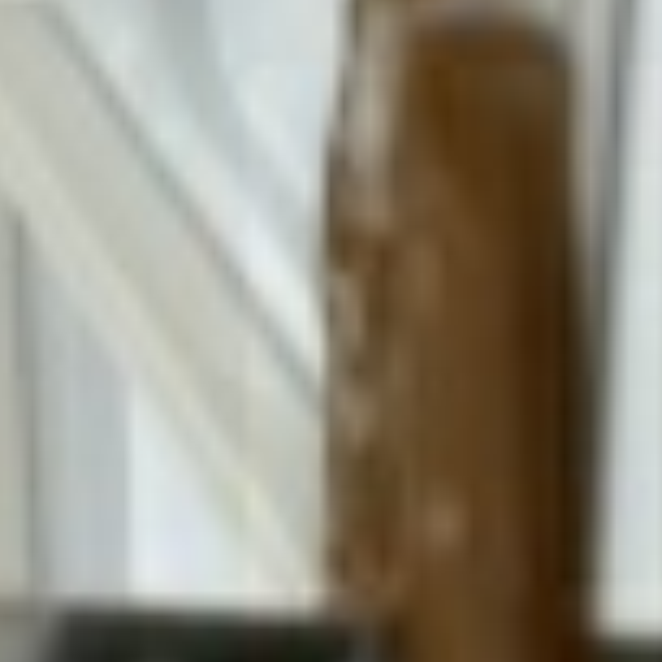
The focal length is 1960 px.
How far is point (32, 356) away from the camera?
219mm

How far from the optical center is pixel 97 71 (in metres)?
0.190

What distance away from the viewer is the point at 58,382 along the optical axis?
221mm

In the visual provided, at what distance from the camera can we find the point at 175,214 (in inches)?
7.11

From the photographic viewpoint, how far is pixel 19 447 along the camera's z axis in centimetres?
22.1

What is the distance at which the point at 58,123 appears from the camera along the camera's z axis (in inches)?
7.21

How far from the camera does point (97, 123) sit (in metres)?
0.185

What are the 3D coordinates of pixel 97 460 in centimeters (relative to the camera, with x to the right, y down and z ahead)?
(-2.7, 1.5, 22.6)

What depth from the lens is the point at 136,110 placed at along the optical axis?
0.618ft

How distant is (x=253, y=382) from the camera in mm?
169

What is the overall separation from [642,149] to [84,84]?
0.069 meters

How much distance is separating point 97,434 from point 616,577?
0.092 meters

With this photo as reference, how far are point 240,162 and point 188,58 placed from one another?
0.012 metres

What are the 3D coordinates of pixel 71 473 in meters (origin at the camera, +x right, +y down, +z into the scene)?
(-0.030, 0.017, 0.226)

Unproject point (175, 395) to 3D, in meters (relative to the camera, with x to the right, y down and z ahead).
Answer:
(-0.013, 0.006, 0.169)

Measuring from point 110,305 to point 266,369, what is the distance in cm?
1.6

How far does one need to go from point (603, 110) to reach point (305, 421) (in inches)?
1.65
